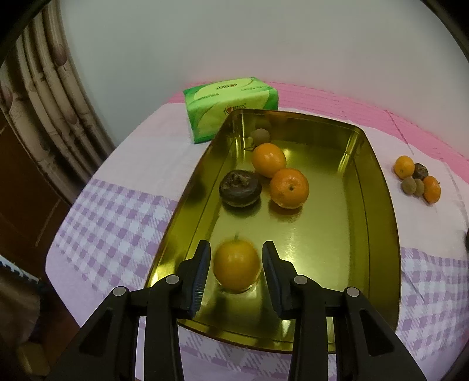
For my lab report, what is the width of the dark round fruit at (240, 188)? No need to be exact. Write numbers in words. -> forty-one millimetres
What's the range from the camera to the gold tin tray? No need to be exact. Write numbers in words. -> one hundred fifty-one millimetres
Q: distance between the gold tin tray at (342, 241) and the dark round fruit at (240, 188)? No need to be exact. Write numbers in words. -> one hundred fifteen millimetres
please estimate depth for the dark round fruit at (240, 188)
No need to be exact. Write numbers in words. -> one hundred seventy millimetres
